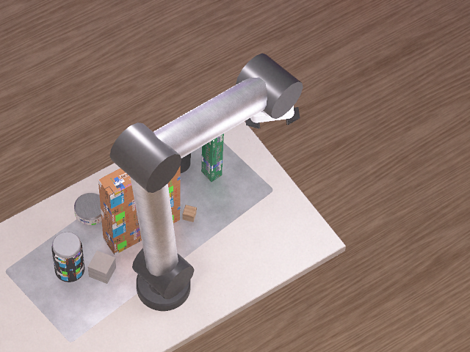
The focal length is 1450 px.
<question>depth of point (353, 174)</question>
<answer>492 centimetres.</answer>
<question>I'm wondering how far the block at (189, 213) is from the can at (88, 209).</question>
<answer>27 centimetres.</answer>
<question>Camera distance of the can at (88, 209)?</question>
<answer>381 centimetres.</answer>
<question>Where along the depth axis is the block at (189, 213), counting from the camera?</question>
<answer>381 centimetres.</answer>
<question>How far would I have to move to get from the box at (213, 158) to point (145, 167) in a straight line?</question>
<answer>73 centimetres.</answer>
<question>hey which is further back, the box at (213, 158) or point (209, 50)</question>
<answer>Point (209, 50).</answer>
